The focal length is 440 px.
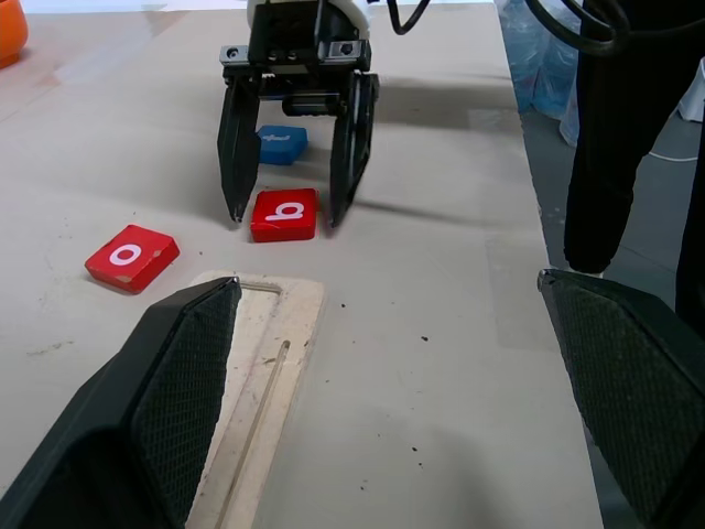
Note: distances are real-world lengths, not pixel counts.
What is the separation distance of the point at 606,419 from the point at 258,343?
12.2 centimetres

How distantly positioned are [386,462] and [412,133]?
0.209 meters

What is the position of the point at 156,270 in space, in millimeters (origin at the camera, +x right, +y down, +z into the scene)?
(-90, 3, 200)

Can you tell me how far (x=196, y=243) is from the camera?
0.705 ft

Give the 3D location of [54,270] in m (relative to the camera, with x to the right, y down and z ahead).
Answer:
(-0.143, 0.003, 0.205)

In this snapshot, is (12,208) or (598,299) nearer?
(598,299)

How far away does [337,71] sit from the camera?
20.8cm

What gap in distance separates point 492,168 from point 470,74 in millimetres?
136

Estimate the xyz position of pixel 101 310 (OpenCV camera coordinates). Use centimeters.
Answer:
(-10.9, 2.0, 18.7)

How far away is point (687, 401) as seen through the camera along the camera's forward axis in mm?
58

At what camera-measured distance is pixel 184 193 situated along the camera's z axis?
9.63 inches

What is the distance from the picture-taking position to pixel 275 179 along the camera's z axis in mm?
250

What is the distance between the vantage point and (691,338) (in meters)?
0.064

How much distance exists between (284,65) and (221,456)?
170 mm

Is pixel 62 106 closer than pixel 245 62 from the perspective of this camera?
No

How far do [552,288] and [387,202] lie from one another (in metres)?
0.142

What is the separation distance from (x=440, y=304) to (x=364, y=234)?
0.181ft

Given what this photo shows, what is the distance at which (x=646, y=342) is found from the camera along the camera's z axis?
0.066 m

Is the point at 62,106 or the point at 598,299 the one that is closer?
the point at 598,299

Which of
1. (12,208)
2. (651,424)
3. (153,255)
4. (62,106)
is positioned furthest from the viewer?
(62,106)

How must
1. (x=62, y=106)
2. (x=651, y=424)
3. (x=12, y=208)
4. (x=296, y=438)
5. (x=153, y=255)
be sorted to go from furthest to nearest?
1. (x=62, y=106)
2. (x=12, y=208)
3. (x=153, y=255)
4. (x=296, y=438)
5. (x=651, y=424)

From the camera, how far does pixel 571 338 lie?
8.6 cm

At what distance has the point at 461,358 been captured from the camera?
161mm
